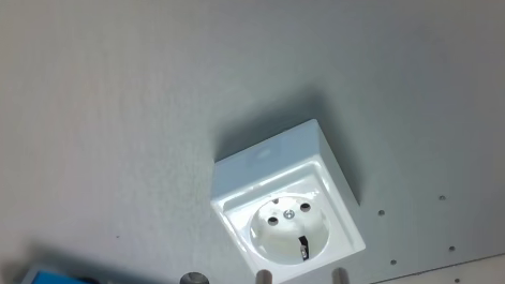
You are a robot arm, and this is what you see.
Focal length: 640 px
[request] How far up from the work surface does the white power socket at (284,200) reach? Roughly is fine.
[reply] approx. 5 centimeters
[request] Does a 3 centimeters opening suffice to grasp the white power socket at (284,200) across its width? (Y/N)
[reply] N
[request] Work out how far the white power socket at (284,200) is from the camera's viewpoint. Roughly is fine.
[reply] approx. 33 centimeters
